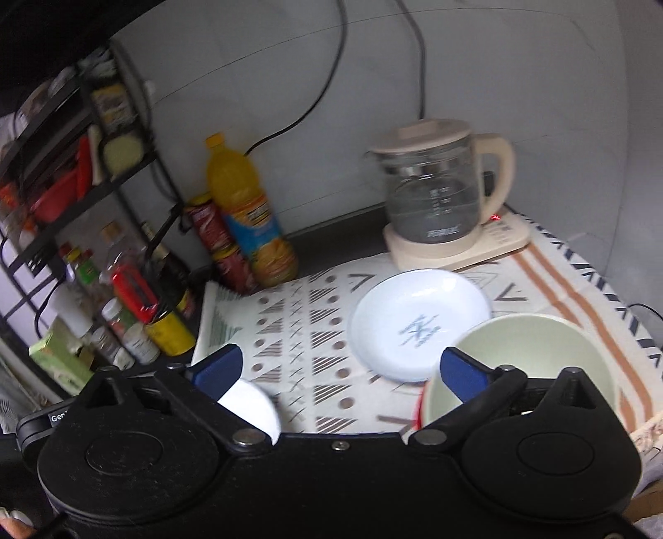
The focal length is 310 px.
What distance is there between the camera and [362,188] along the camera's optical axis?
1.872 feet

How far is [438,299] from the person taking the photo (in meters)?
0.404

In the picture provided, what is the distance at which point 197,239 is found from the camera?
546mm

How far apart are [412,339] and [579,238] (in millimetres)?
744

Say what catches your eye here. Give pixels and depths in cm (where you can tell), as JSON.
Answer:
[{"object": "blue-marked white plate", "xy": [419, 324], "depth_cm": 38.8}, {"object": "glass kettle", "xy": [435, 195]}, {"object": "black rack", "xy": [76, 209]}, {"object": "orange juice bottle", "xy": [248, 207], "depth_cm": 46.0}, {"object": "pale green bowl", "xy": [523, 364]}, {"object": "cloth", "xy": [315, 331], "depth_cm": 44.2}]

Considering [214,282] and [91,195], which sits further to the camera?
[214,282]

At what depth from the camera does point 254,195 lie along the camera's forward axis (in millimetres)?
464

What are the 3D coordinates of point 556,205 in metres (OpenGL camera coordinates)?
(0.560, 0.176, -0.643)

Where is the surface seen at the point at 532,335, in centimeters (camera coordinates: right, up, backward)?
(16.5, -5.3, -22.5)

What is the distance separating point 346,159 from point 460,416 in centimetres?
52.6

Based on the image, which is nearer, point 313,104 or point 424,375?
point 424,375

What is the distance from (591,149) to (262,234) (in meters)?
0.832

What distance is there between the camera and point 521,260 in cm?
41.7

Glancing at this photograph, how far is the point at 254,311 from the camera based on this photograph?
0.517 metres

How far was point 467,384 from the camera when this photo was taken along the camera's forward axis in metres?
0.103

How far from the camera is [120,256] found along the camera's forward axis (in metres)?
0.371

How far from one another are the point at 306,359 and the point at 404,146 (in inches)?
11.98

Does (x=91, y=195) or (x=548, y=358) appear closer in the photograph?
(x=548, y=358)
